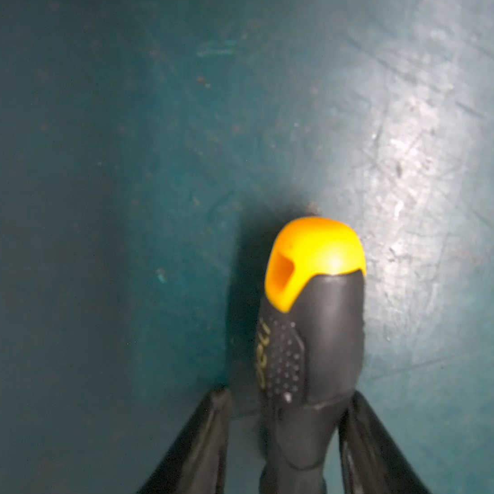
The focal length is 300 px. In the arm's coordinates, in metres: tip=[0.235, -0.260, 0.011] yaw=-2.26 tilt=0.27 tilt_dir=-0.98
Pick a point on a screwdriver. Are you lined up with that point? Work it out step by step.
Screwdriver: pixel (309, 324)
Where the gripper would land: (285, 408)
Offset right in the image: about 0.004 m
Offset up in the image: about 0.036 m
Image right, in the arm's axes = (cos(yaw), sin(yaw)) = (cos(-2.26), sin(-2.26)) = (-0.636, -0.772)
Image up, in the arm's axes = (-sin(yaw), cos(yaw)) = (0.772, -0.636)
Move = offset right * image right + offset up * image up = 0.004 * (-0.636, -0.772) + 0.036 * (0.772, -0.636) = (0.025, -0.026) m
Goal = tip + move = (0.235, -0.260) + (0.025, -0.026) = (0.260, -0.286) m
Distance to move = sqrt(0.025^2 + (-0.026)^2) = 0.036 m
Lined up (within 0.02 m)? 0.036 >= 0.02, so no
